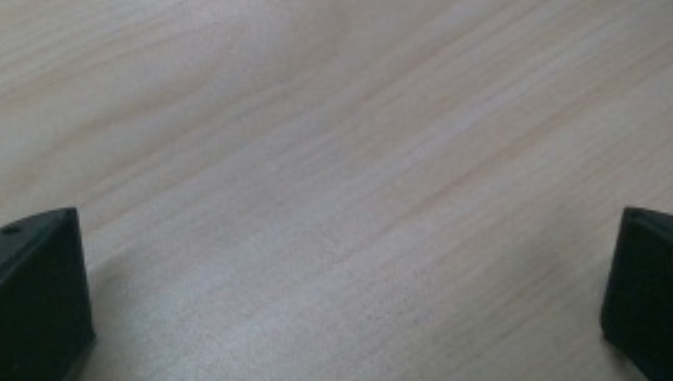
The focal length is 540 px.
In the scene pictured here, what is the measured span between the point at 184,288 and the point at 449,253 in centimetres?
5.5

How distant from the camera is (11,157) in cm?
11.6

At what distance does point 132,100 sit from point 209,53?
23 mm

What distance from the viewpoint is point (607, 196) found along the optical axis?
123 millimetres

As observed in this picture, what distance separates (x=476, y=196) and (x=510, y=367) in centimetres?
3.6

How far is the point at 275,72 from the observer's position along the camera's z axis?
132 mm

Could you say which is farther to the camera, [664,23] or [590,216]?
[664,23]

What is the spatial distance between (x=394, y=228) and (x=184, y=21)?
3.04 inches

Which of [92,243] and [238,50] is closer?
[92,243]

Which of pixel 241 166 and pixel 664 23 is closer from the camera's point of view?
pixel 241 166

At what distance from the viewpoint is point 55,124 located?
0.396 ft

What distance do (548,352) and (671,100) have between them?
0.073 meters

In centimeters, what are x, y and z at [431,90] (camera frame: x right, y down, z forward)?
(2.3, -2.4, 13.3)

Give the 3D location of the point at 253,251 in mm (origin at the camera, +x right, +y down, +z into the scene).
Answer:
(-17, 13, 110)

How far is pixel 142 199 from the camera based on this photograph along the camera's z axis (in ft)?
0.373

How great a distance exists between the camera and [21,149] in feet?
0.384

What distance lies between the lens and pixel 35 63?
12.8 cm

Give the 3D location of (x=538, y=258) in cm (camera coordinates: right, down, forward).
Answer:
(4.1, 1.4, 11.5)

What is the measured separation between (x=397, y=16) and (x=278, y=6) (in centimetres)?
3.1

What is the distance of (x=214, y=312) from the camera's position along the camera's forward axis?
0.104m

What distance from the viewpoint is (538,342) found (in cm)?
10.7
